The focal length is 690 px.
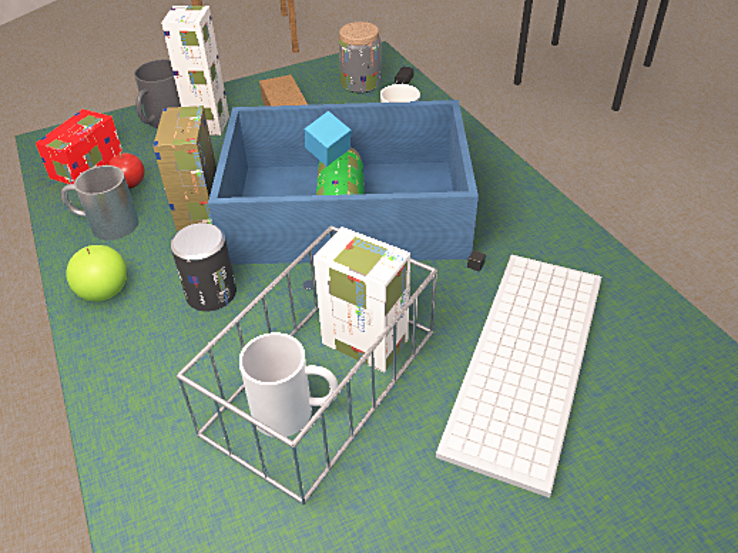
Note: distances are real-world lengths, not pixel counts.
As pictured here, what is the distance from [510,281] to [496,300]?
0.134 feet

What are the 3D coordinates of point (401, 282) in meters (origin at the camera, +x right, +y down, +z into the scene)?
(0.038, 0.008, 0.828)

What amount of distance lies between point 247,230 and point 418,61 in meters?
2.022

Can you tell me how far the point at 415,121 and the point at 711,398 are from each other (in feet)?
2.004

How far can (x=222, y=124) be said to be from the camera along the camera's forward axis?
4.302 ft

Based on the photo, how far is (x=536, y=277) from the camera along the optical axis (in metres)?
0.994

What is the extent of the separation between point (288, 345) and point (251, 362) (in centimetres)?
4.9

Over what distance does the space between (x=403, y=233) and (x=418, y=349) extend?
0.610 feet

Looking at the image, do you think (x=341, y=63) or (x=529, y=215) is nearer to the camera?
(x=529, y=215)

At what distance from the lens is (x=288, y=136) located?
1176mm

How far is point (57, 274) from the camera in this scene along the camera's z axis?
40.86 inches

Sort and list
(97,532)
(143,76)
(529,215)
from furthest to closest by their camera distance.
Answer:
(143,76), (529,215), (97,532)

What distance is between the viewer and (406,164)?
1216 mm

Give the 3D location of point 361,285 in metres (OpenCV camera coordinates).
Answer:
(-0.009, 0.011, 0.804)

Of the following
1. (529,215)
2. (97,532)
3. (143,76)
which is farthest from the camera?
(143,76)

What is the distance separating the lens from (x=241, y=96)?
1408 mm

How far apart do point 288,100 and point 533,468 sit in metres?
0.833

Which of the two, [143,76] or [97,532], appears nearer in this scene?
[97,532]

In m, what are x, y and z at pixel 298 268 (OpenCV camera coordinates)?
(-0.107, -0.012, 1.037)

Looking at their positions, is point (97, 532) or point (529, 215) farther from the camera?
point (529, 215)

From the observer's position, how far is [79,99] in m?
2.669

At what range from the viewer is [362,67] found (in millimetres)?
1357

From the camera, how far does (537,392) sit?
2.793ft
